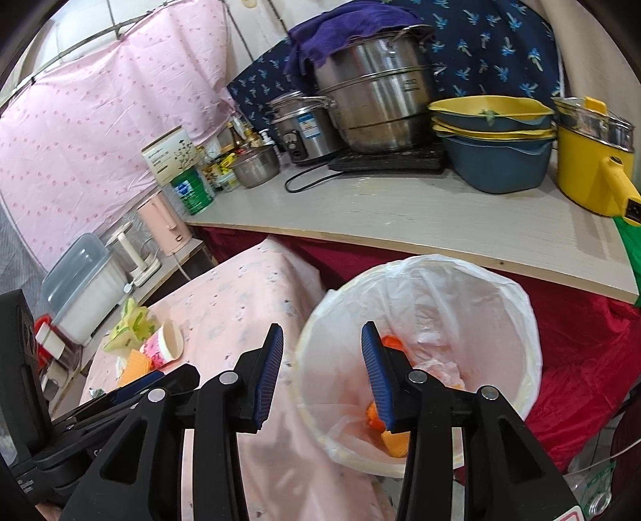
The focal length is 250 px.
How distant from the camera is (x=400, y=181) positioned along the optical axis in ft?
1.493

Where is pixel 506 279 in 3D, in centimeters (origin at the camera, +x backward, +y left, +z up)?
(-20.9, -19.4, -1.0)

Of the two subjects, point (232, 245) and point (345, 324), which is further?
point (232, 245)

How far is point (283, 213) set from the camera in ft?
1.744

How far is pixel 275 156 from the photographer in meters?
0.818

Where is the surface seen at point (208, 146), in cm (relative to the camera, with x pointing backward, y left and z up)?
(-108.8, 59.5, 64.1)

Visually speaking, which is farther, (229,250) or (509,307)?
(229,250)

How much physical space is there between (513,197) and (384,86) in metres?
0.308

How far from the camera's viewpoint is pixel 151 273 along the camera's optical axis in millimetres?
776

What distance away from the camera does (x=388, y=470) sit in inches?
5.38

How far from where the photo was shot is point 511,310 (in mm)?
196

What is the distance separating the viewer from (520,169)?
262mm

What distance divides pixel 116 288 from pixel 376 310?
0.921 meters

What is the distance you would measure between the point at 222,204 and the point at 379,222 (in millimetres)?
674

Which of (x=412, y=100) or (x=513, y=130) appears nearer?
(x=513, y=130)

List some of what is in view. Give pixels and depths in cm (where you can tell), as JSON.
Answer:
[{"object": "grey counter", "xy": [400, 212], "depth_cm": 37.0}, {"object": "rice cooker", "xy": [300, 128], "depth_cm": 66.2}, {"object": "large steel pot", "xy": [376, 104], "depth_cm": 40.2}, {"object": "white-lined trash bin", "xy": [517, 304], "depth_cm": 18.8}, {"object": "yellow electric pot", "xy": [593, 164]}]

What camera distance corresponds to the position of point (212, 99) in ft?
3.121

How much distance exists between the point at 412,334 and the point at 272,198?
0.497 meters
